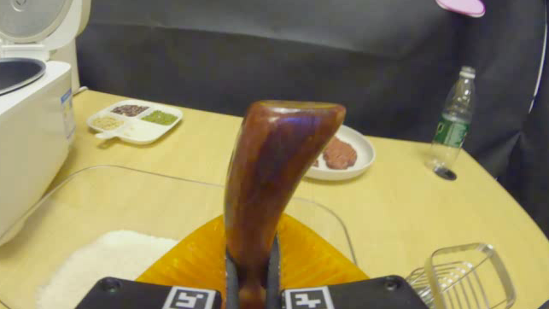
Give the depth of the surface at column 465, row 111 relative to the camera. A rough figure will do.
43 centimeters
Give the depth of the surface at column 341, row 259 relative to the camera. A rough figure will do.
11 centimeters
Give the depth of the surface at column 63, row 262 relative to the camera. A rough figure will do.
18 centimeters
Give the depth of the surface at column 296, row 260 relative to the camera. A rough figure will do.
11 centimeters
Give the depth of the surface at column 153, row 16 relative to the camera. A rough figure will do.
57 centimeters
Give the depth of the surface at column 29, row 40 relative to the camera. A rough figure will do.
24 centimeters
